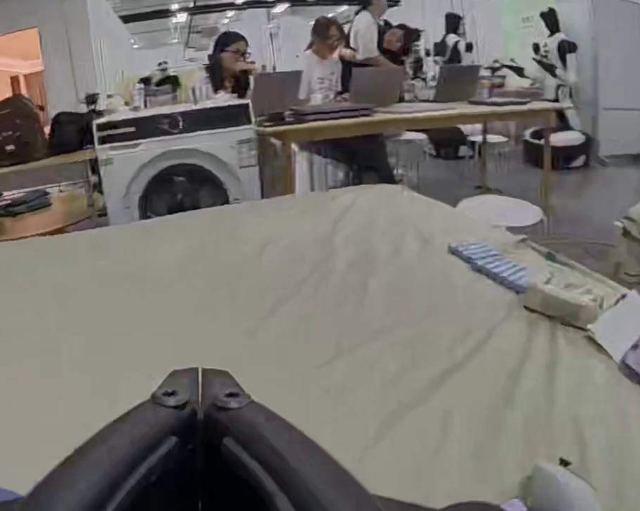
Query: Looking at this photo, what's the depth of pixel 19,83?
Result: roughly 440.9 centimetres
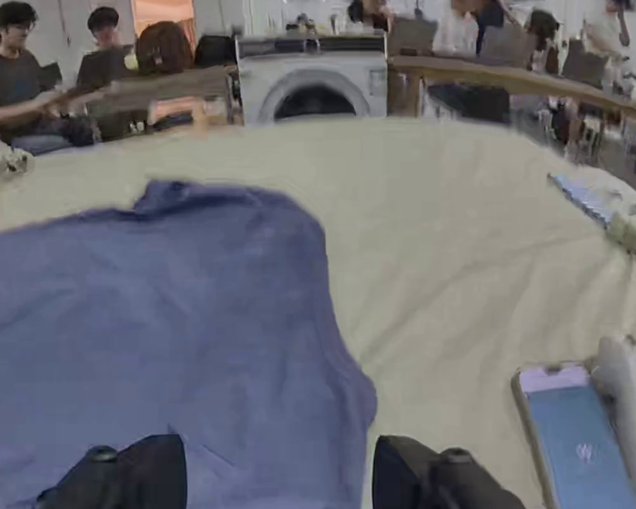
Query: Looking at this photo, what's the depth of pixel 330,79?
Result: roughly 132.5 centimetres
